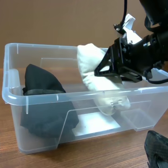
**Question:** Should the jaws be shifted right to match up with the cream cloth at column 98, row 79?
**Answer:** yes

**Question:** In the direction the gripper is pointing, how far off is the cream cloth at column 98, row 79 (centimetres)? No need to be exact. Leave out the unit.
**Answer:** 25

